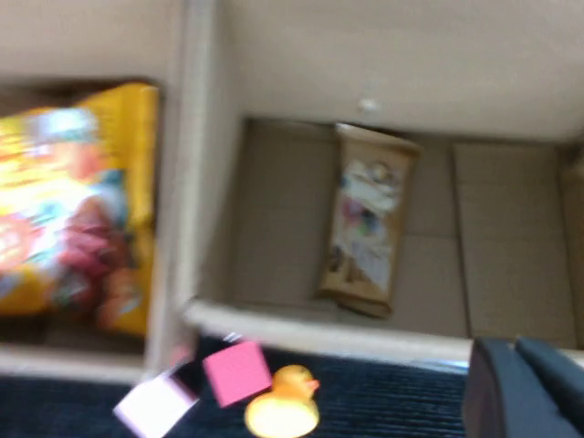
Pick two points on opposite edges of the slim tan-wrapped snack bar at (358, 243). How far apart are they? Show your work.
Real size ≈ 14.8 cm
Edge pixels: (347, 307), (379, 134)
Apparent size = √((379 − 347)² + (307 − 134)²) = 176 px
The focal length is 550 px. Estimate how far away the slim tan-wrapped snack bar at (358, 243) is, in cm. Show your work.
Depth = focal length × real size / apparent size = 550 × 14.8 / 176 = 46.2 cm
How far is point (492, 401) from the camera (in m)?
0.098
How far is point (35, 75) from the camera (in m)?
0.440
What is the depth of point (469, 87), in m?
0.403
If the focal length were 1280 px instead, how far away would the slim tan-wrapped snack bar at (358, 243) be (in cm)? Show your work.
Depth = focal length × real size / apparent size = 1280 × 14.8 / 176 = 107.6 cm
